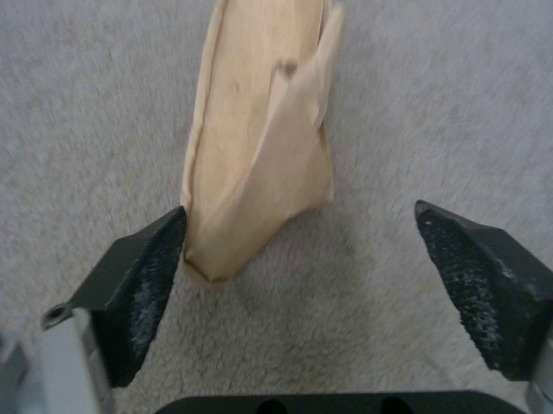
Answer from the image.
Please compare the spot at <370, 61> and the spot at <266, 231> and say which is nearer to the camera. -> The spot at <266, 231>.
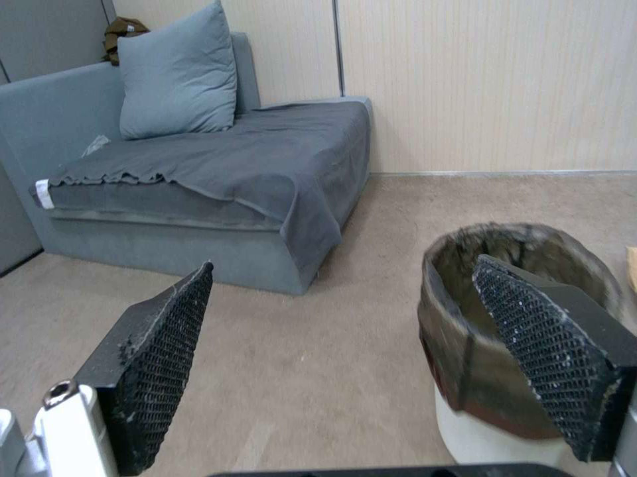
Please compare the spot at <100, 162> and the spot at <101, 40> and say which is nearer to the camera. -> The spot at <100, 162>.
